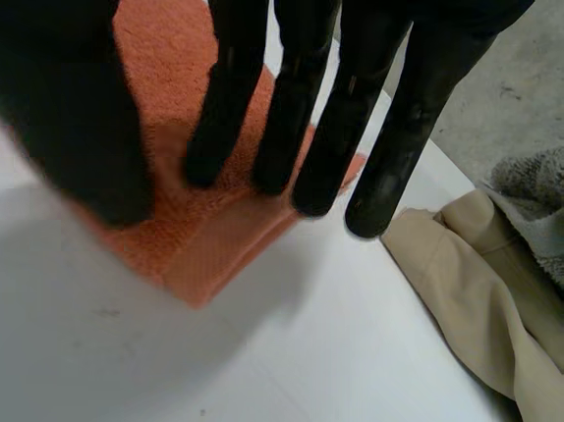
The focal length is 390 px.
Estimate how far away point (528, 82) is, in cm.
49.5
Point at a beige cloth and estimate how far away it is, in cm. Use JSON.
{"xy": [497, 308], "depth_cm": 20.7}
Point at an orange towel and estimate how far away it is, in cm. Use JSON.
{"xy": [202, 236], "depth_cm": 12.7}
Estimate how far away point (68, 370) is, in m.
0.100
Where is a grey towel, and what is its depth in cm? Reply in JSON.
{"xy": [526, 185], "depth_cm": 25.5}
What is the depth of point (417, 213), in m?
0.267
